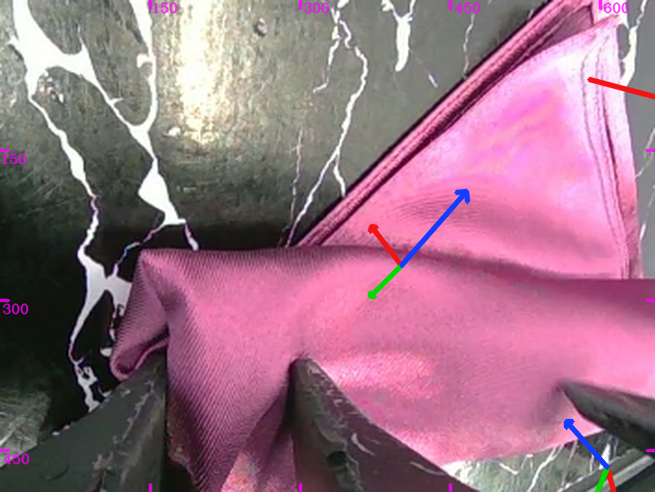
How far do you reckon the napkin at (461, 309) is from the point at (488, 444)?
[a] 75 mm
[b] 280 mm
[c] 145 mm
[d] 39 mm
[d] 39 mm
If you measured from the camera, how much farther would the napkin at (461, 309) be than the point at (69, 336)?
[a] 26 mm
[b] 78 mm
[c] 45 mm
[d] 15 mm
[c] 45 mm
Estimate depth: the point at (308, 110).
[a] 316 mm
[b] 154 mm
[b] 154 mm
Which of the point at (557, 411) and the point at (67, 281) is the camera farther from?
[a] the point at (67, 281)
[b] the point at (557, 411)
[b] the point at (557, 411)
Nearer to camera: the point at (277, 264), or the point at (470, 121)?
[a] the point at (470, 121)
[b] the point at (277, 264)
[b] the point at (277, 264)
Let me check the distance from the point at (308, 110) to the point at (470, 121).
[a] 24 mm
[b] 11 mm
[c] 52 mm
[c] 52 mm
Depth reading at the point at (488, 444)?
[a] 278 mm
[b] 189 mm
[b] 189 mm
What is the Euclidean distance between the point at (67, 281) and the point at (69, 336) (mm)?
12 mm
